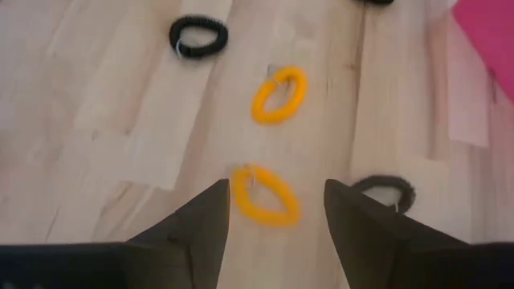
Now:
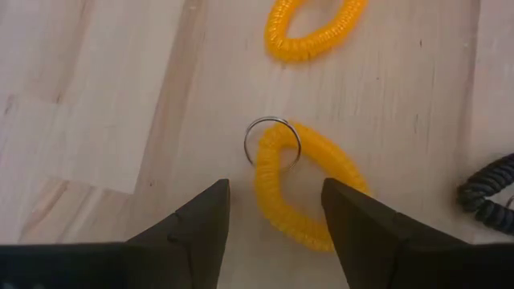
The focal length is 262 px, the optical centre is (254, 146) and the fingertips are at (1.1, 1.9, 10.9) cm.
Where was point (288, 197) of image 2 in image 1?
[256, 201]
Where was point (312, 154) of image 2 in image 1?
[262, 181]
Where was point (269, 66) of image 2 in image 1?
[252, 124]
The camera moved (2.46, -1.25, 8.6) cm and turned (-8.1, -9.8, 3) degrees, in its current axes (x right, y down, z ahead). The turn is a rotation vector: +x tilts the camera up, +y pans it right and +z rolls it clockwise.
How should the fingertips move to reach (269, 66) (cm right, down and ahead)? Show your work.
Same point in image 1: (252, 124)
Lens distortion: small
With the camera's turn undone = (252, 124) rotated by (8.1, 9.8, -3) degrees = (296, 84)
Shift in x = 296 - 269 = 27 px
Pixels from centre = 296 - 254 = 42 px
Depth = (focal length × move right - pixels from centre × move ahead) / shift = (262 × 2.46 - 42 × 8.6) / 27 = (644.52 - 361.2) / 27 = 283.32 / 27 = 10.5 cm
Right of the camera = (x - centre x) × depth / focal length = (269 - 254) × 10.5 / 262 = 0.6 cm
Down from the camera = (y - centre y) × depth / focal length = (66 - 146) × 10.5 / 262 = -3.2 cm
Offset = (right, down, depth) - fingertips = (0.6, -3.2, 10.5) - (1.1, 1.9, 10.9) = (-0.5, -5.1, -0.4) cm
Would closing now pinch that exact spot? no
